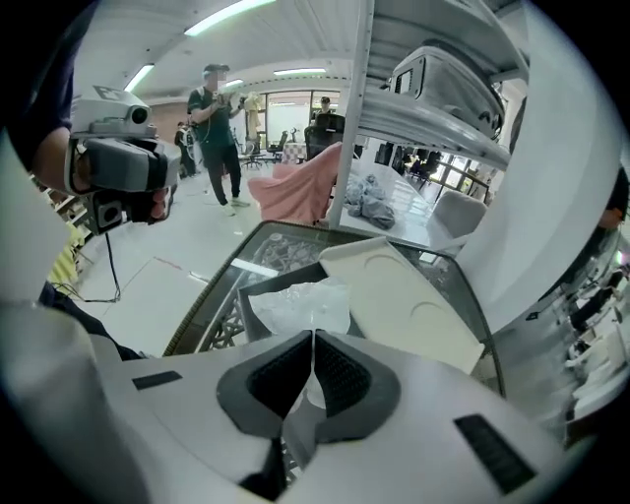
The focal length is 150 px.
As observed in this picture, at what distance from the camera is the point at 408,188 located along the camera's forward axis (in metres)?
1.051

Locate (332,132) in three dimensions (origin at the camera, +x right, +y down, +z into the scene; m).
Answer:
(0.177, -1.221, 1.276)

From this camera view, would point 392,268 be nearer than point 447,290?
Yes

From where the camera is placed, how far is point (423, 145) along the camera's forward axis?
0.869 meters

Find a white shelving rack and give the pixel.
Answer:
[424, 120]

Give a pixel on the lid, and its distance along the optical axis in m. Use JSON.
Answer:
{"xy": [404, 305], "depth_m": 0.176}

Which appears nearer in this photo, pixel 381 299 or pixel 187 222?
pixel 381 299

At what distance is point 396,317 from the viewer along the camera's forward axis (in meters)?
0.164

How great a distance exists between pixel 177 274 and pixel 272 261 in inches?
51.88

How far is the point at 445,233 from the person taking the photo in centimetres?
59.7

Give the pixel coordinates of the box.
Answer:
[248,322]

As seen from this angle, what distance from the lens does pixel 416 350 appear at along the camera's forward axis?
131 millimetres

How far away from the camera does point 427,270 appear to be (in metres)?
0.359

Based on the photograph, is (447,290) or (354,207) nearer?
(447,290)

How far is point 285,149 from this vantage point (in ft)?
6.903

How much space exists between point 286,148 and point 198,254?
79.69 inches

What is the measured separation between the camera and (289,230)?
0.423 meters

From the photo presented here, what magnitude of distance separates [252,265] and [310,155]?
5.243 feet

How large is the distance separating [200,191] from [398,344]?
3257mm

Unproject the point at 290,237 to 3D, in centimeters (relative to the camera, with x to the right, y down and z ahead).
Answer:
(-6.6, -3.8, 40.2)

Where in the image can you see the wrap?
[301,305]
